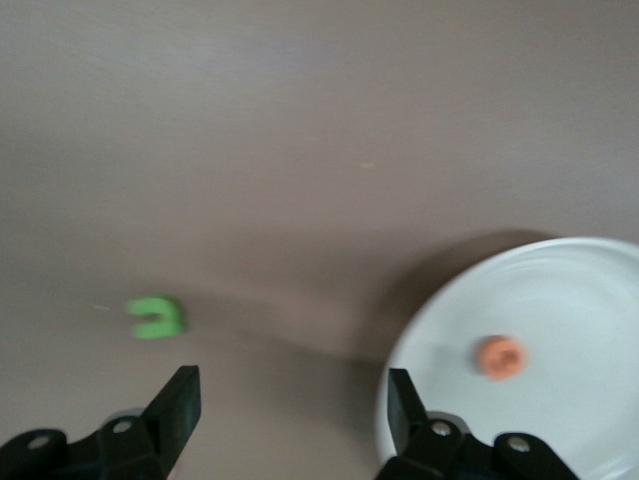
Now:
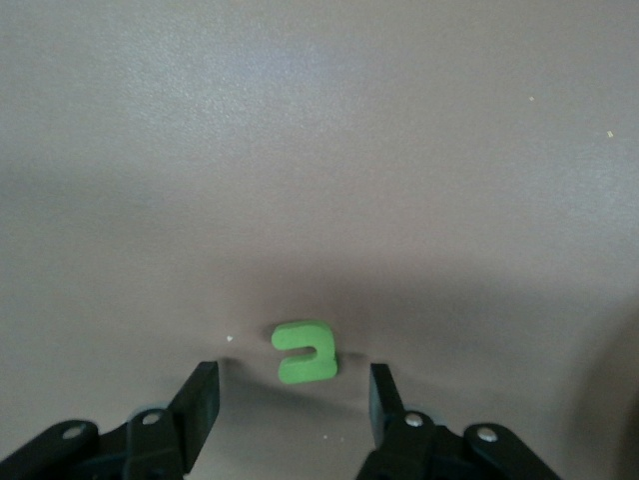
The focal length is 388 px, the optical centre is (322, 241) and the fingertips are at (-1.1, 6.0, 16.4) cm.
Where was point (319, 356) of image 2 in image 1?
[164, 320]
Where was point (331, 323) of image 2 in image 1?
[177, 297]
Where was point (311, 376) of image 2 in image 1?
[158, 333]
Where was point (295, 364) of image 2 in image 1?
[144, 325]
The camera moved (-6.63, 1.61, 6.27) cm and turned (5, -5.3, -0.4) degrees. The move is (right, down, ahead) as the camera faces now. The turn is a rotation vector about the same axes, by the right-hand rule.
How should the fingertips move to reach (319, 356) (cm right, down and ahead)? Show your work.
In image 1: (164, 320)
Lens distortion: small
Without the rotation = (164, 320) rotated by (-5, 5.3, 0.4) degrees = (201, 352)
Disparity in x = 201 - 319 = -118 px
Pixels from centre = 201 - 322 = -121 px
Depth = (focal length * move right - pixels from centre * move ahead) / disparity = (388 * (-6.63) - (-121) * 6.27) / (-118) = (-2572.44 - (-758.67)) / (-118) = -1813.77 / (-118) = 15.4 cm
Right of the camera = (x - centre x) * depth / focal length = (319 - 322) * 15.4 / 388 = -0.1 cm
Down from the camera = (y - centre y) * depth / focal length = (356 - 241) * 15.4 / 388 = 4.6 cm
Offset = (right, down, depth) - fingertips = (-0.1, 4.6, 15.4) - (-1.1, 6.0, 16.4) = (1.0, -1.4, -1.0) cm
Between the fingers? maybe
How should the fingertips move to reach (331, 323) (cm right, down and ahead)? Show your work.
In image 1: (177, 297)
Lens distortion: small
Without the rotation = (177, 297) rotated by (-5, 5.3, 0.4) degrees = (214, 329)
Disparity in x = 214 - 331 = -117 px
Pixels from centre = 214 - 322 = -108 px
Depth = (focal length * move right - pixels from centre * move ahead) / disparity = (388 * (-6.63) - (-108) * 6.27) / (-117) = (-2572.44 - (-677.16)) / (-117) = -1895.28 / (-117) = 16.2 cm
Right of the camera = (x - centre x) * depth / focal length = (331 - 322) * 16.2 / 388 = 0.4 cm
Down from the camera = (y - centre y) * depth / focal length = (323 - 241) * 16.2 / 388 = 3.4 cm
Offset = (right, down, depth) - fingertips = (0.4, 3.4, 16.2) - (-1.1, 6.0, 16.4) = (1.5, -2.6, -0.2) cm
Between the fingers? no
